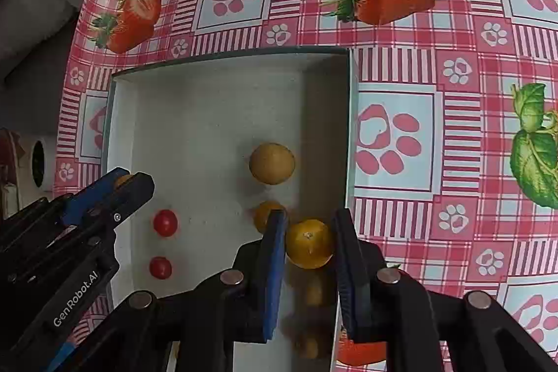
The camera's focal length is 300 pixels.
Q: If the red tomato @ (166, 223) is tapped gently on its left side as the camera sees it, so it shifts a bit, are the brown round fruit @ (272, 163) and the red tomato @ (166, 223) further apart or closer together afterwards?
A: Closer together
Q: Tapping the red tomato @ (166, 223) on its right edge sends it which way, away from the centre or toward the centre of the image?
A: Away from the centre
